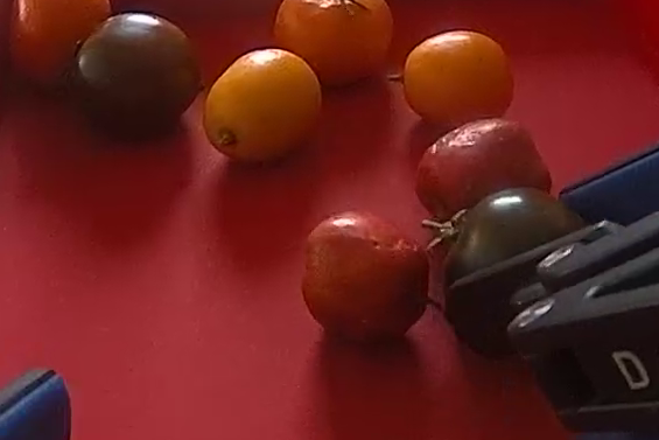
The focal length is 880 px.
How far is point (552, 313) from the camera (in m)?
0.119
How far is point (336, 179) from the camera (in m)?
0.260
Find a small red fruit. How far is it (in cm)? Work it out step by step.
Position in the image: (366, 274)
Endpoints: (358, 339), (373, 215)
Apparent size = √((373 − 358)² + (339 − 215)²) = 125 px
Actual size ≈ 3.0 cm
Depth = focal length × actual size / apparent size = 880 × 3.0 / 125 = 21.1 cm
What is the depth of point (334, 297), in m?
0.203
